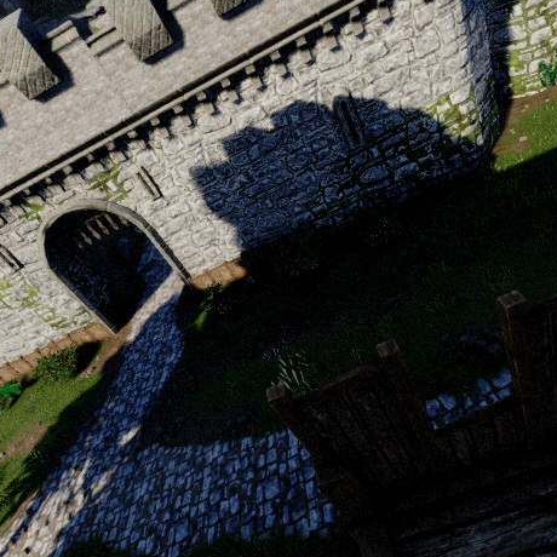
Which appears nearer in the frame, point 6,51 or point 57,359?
point 6,51

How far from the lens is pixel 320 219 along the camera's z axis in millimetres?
17712

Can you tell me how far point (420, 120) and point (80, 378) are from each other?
19072 millimetres

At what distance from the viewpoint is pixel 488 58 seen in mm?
15865

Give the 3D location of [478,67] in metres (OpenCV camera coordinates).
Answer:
(8.09, -8.54, 15.26)

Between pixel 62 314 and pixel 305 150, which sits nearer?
pixel 305 150

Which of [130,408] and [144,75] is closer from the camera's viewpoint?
[144,75]

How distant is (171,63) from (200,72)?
1.00 meters

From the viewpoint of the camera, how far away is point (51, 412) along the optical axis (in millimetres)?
17181

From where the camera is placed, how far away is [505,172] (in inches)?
622

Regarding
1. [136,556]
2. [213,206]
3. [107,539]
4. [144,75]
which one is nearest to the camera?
[136,556]

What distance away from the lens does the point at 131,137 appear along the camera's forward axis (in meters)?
14.5

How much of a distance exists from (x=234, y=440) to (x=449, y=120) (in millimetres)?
14521

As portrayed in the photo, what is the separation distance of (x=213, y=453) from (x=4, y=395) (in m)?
14.8

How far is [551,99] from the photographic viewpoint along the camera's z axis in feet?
60.1

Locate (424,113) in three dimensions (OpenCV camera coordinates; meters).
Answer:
(5.90, -6.69, 15.36)

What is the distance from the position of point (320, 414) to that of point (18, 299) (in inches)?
787

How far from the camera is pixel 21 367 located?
21.0m

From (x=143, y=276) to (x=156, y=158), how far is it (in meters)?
10.2

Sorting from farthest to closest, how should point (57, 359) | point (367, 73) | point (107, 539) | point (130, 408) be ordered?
point (57, 359) → point (130, 408) → point (367, 73) → point (107, 539)

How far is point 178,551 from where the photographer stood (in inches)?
382

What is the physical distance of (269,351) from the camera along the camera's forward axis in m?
13.7

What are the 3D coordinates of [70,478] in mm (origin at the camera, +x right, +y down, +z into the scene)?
(-7330, 7050, 14011)
